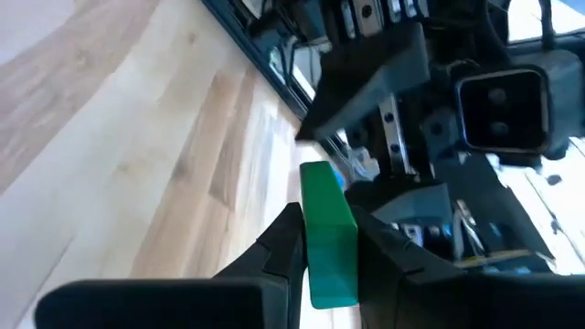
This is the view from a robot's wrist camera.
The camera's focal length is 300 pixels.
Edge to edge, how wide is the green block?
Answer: The width of the green block is 15 mm.
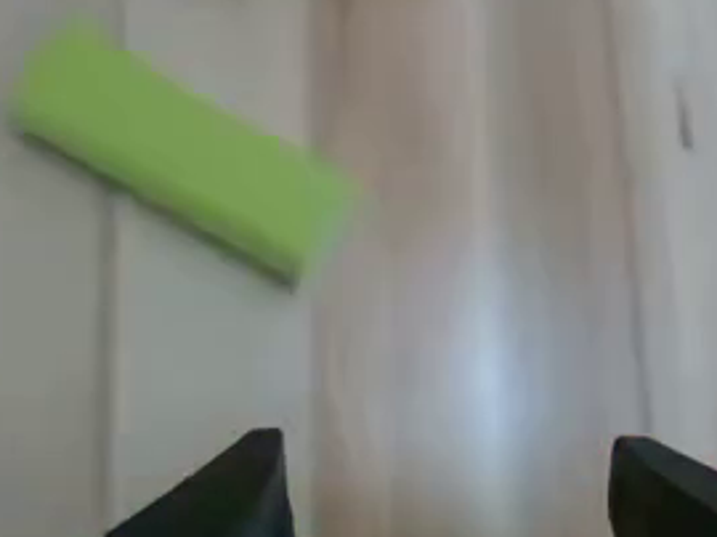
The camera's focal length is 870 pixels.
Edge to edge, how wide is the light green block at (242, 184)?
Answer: The width of the light green block at (242, 184) is 26 mm.
